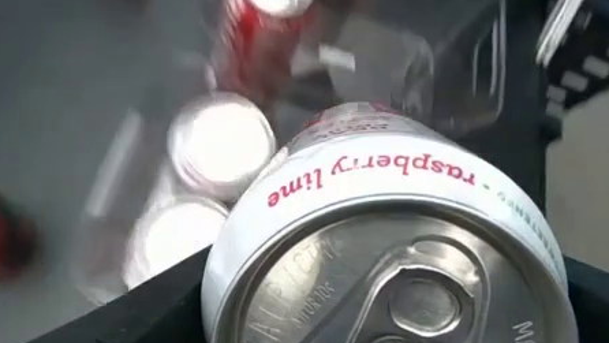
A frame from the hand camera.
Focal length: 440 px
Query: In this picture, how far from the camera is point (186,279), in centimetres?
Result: Point (186,279) sits about 8.3 cm away.
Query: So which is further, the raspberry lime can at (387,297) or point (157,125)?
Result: That's point (157,125).
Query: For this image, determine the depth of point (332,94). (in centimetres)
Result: Depth: 45.0 cm.
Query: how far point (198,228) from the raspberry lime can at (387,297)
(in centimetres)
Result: The distance is about 19.5 cm.
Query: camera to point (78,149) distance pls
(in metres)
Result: Its depth is about 0.374 m.
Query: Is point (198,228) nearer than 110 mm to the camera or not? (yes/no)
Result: no
